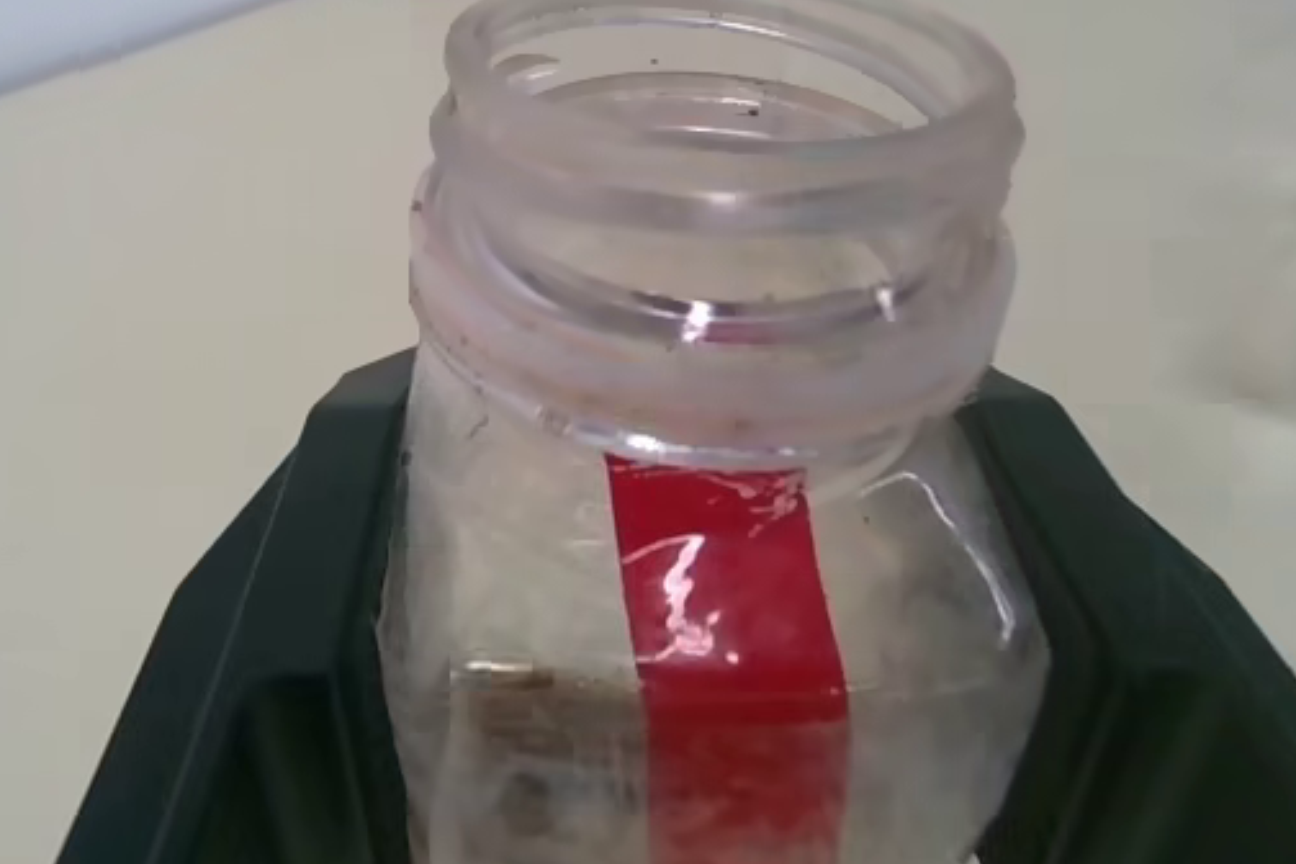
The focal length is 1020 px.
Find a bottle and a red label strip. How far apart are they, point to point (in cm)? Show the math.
Bottle: at (628, 693), depth ≈ 6.0 cm
Red label strip: at (770, 788), depth ≈ 6.2 cm
Difference in the image plane ≈ 1.1 cm
Depth difference = 6.2 - 6.0 = 0.2 cm
Straight-line distance = sqrt(difference in the image plane^2 + depth difference^2) = sqrt(1.1^2 + 0.2^2) = 1.1 cm
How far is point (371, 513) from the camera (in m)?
0.07
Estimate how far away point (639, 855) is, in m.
0.06
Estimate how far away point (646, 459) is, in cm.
6.6
